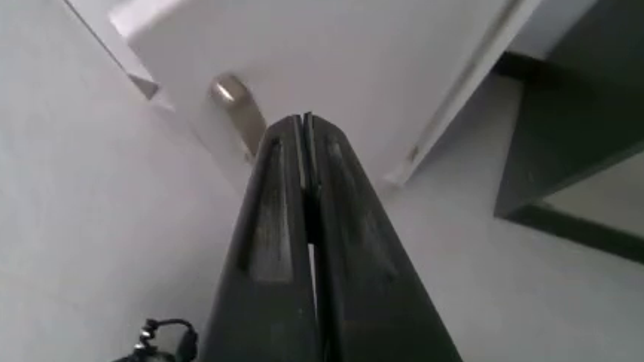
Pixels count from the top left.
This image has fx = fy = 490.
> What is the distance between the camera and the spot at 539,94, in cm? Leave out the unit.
92.4
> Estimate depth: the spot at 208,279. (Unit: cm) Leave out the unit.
88.1
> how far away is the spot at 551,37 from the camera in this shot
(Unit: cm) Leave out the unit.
91.5
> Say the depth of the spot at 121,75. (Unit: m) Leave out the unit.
0.954
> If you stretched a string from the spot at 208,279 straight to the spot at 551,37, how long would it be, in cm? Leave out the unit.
76.3
